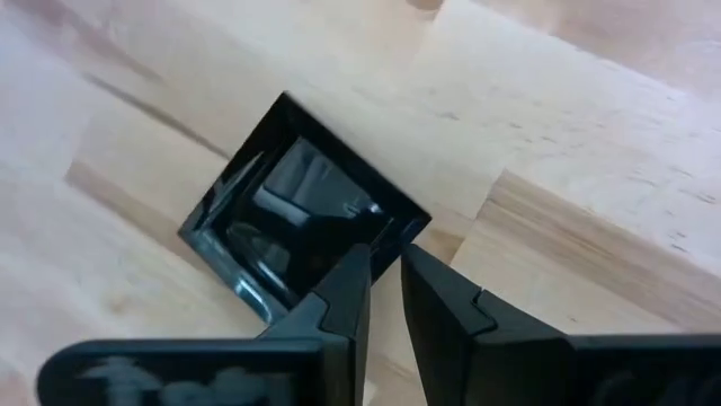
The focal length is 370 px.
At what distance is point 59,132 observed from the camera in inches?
6.12

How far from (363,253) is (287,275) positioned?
0.157 ft

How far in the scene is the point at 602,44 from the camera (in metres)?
0.11

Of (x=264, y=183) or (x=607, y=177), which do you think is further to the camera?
(x=264, y=183)

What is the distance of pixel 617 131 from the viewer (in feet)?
0.36

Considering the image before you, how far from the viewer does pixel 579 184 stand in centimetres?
11.3

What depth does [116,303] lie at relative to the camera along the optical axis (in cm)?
15.2

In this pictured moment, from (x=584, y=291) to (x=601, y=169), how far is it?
0.04 metres

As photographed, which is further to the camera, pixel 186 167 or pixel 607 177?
pixel 186 167

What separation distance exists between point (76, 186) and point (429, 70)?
15.2 centimetres

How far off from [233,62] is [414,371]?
13.0cm

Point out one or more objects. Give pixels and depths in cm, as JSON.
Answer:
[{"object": "square black mini plate", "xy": [295, 214], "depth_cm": 13.4}]

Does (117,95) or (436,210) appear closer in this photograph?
(436,210)

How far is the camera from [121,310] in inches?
5.95

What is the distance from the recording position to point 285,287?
0.14 m

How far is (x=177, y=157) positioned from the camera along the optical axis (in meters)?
0.14

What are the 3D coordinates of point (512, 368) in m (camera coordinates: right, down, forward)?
(0.020, 0.021, 0.047)

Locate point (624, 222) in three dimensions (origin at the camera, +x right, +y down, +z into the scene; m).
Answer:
(0.081, 0.007, 0.110)
